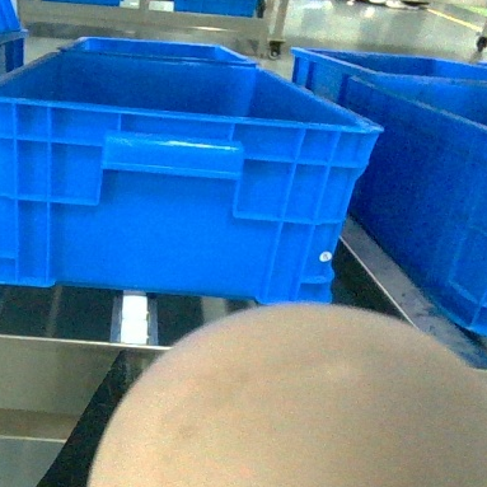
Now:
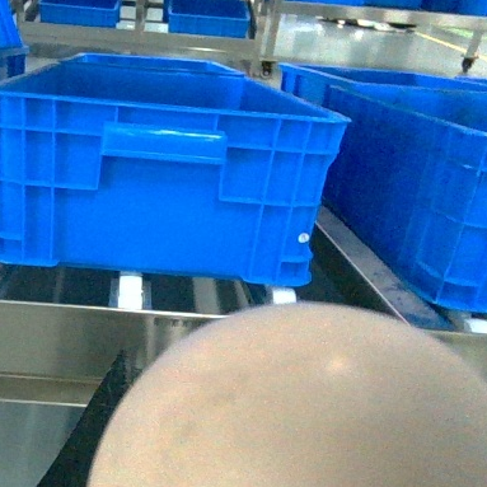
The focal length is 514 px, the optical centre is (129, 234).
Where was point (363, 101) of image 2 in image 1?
[386, 96]
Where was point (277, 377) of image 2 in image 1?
on the gripper
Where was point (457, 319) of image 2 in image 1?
out of view
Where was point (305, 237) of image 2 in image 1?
[328, 255]
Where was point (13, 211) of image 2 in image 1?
[5, 227]
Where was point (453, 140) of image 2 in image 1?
out of view
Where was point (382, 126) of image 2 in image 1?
[409, 127]
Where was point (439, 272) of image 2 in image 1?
[475, 296]
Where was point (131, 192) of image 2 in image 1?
[136, 207]
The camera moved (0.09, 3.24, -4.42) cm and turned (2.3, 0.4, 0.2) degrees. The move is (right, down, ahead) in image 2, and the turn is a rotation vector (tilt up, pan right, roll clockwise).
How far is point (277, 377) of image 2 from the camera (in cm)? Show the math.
In image 1: it moves with the camera, so can't triangulate
Depth ≈ 7.4 cm
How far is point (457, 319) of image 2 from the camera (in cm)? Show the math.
In image 1: out of view, so can't triangulate
Depth ≈ 46.5 cm
